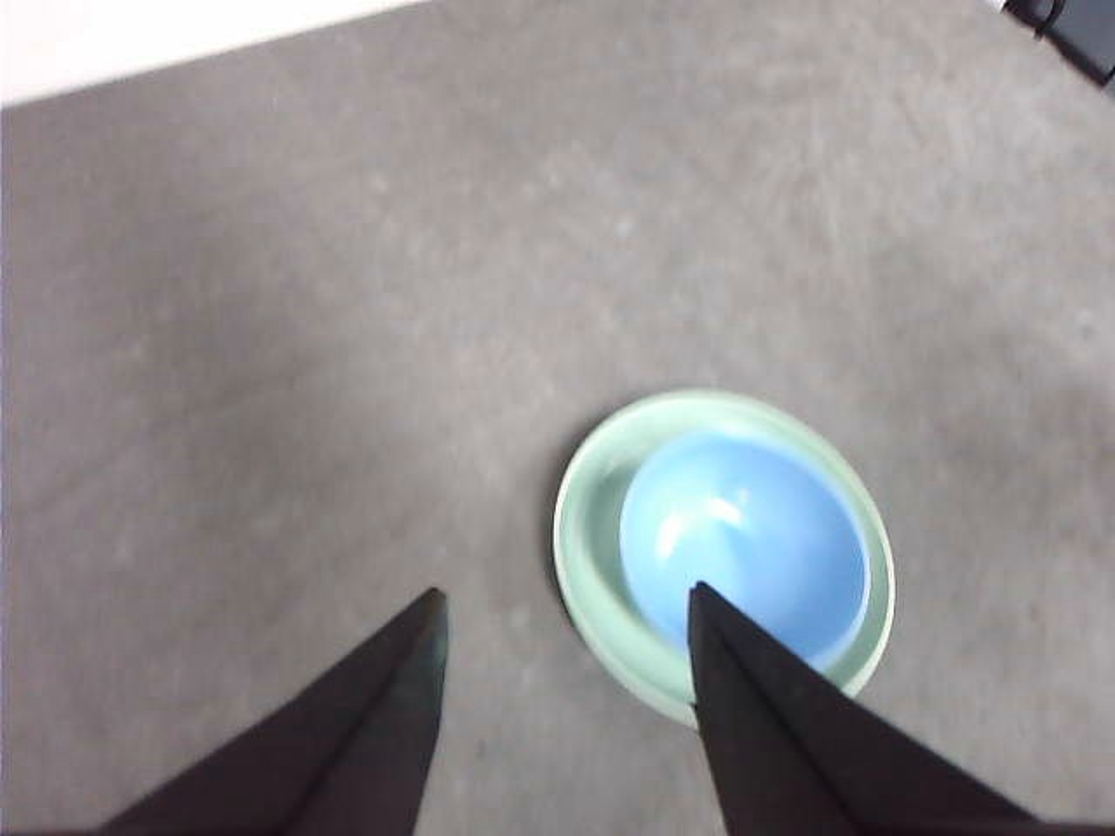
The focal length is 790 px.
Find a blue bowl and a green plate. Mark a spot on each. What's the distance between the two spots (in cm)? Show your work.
Blue bowl: pixel (729, 512), depth ≈ 47.4 cm
Green plate: pixel (652, 669), depth ≈ 42.4 cm
Gap across the image ≈ 9.3 cm
Depth gap = 47.4 − 42.4 = 5.0 cm
Total distance = √(gap across the image² + depth gap²) = √(9.3² + 5.0²) = 10.6 cm
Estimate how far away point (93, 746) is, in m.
0.369
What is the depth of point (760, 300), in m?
0.574
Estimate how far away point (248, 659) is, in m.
0.398
